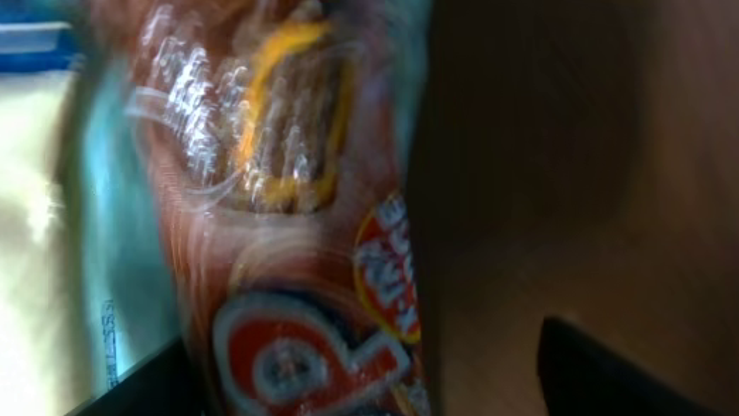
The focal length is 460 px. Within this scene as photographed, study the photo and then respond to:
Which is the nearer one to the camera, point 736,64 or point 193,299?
point 193,299

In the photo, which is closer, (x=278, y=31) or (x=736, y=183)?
(x=278, y=31)

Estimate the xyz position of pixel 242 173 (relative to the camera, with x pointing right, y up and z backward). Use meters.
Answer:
(-0.020, 0.006, -0.073)

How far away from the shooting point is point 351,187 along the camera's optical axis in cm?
7.6

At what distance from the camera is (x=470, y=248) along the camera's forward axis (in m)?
0.135

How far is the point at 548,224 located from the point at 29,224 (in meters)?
0.136

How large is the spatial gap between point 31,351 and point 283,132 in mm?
79

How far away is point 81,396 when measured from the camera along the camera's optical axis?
0.343 ft

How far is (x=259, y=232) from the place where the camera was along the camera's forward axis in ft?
0.241

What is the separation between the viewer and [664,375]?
0.172 m

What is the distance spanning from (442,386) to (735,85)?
139 millimetres

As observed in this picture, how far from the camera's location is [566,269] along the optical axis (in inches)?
5.82

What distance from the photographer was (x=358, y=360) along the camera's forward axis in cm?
7.9

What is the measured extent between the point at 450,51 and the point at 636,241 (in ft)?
0.300

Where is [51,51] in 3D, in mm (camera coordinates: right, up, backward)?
(-63, 31, -89)

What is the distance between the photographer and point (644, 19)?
0.138m

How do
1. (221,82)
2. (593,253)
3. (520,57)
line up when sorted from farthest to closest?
1. (593,253)
2. (520,57)
3. (221,82)

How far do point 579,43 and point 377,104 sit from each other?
0.281 feet

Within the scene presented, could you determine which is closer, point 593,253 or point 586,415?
point 586,415

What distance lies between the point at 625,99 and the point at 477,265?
68 millimetres

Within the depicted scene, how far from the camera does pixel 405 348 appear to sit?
83 millimetres

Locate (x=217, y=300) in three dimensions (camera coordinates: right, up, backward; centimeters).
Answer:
(-2.5, -1.5, -7.5)

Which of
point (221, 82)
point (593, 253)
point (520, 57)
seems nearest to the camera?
point (221, 82)
